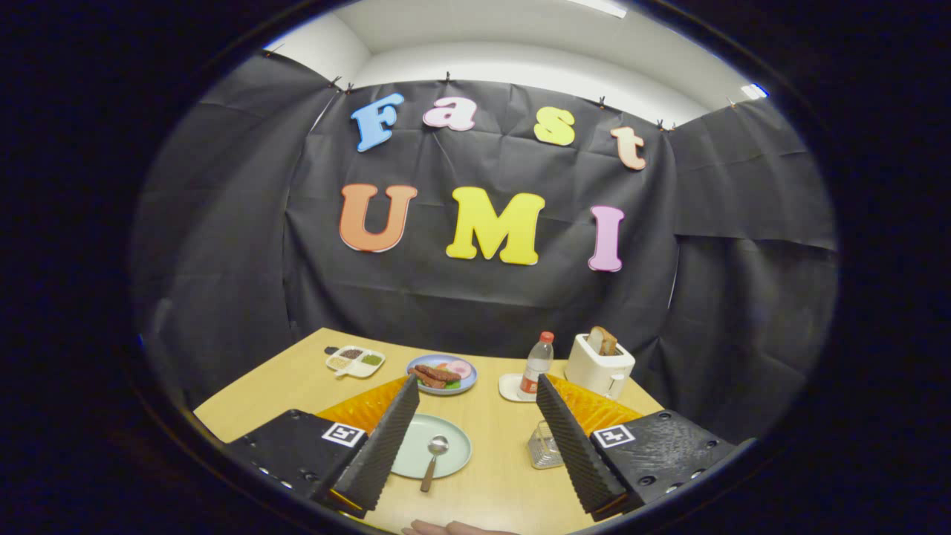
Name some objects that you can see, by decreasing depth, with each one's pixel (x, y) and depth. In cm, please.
colorful foam letter: [477, 215], 88.7 cm
colorful foam letter: [605, 258], 88.1 cm
colorful foam letter: [353, 233], 87.7 cm
colorful foam letter: [553, 125], 82.6 cm
colorful foam letter: [457, 114], 81.7 cm
colorful foam letter: [370, 118], 81.3 cm
colorful foam letter: [628, 142], 81.2 cm
white tray: [509, 384], 60.9 cm
white divided seasoning dish: [356, 367], 57.2 cm
bread slice: [600, 340], 57.1 cm
plastic bottle: [540, 357], 51.5 cm
white toaster: [607, 376], 46.7 cm

